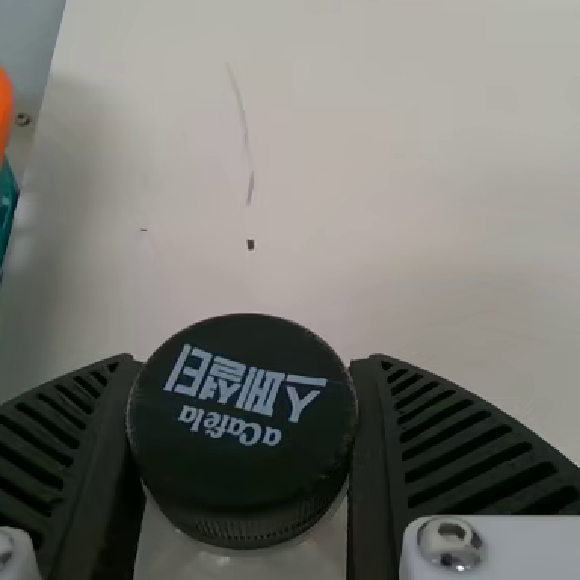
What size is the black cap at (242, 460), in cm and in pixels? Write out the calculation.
True size ≈ 4.1 cm
Edges: (242, 314), (242, 547)
Size in pixels = 547 - 314 = 233 px
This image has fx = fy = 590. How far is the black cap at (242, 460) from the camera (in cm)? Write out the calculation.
Depth = focal length × true size / size in pixels = 590 × 4.1 / 233 = 10.4 cm
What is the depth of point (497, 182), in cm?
34.7
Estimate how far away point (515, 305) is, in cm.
31.5
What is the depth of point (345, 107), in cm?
36.3
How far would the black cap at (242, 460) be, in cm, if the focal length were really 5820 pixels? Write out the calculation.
Depth = focal length × true size / size in pixels = 5820 × 4.1 / 233 = 102.4 cm
